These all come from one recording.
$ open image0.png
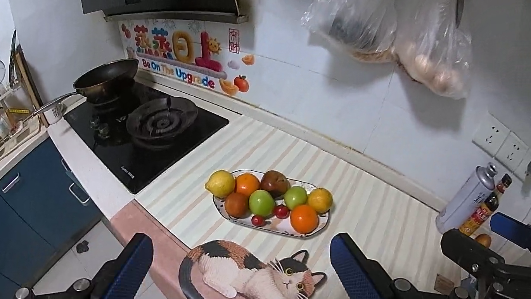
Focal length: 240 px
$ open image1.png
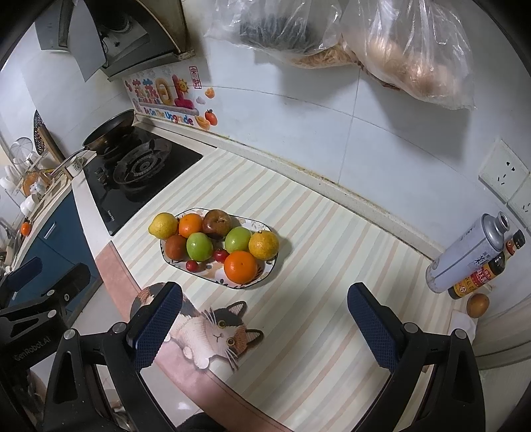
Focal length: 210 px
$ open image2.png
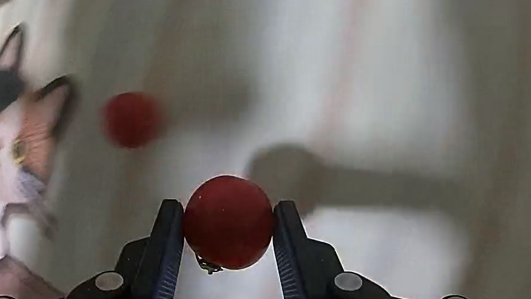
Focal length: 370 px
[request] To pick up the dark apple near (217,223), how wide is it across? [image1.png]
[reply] My estimate is 0.062 m.
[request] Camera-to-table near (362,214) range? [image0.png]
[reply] Roughly 0.544 m.
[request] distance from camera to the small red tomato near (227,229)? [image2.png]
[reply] Its depth is about 0.112 m.
